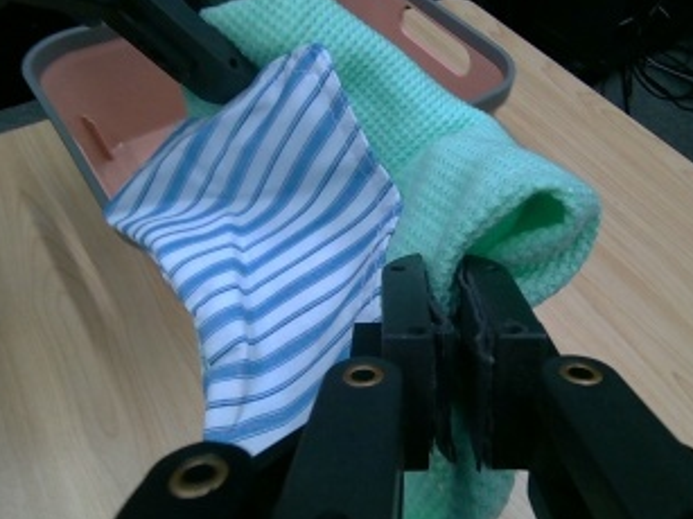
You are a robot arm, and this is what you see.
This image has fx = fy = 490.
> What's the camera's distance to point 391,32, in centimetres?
41.5 centimetres
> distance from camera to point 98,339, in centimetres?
30.7 centimetres
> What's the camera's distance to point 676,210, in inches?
14.5 inches
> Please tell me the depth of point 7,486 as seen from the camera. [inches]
10.3 inches
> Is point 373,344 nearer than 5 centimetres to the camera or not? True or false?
False
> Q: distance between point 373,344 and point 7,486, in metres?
0.266 metres
